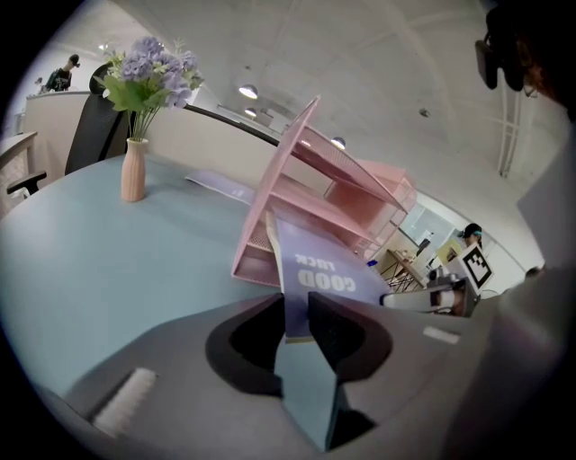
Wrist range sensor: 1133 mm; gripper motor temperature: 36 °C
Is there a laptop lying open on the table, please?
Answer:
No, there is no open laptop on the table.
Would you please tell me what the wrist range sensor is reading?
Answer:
The wrist range sensor is reading 1133 mm.
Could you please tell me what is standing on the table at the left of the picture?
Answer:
It is a vase holding a bunch of flowers.
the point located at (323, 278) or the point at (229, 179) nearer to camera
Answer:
point located at (323, 278)
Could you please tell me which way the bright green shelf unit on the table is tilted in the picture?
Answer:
The shelf unit is actually pink rather than green, and it appears tilted to the right in the picture.
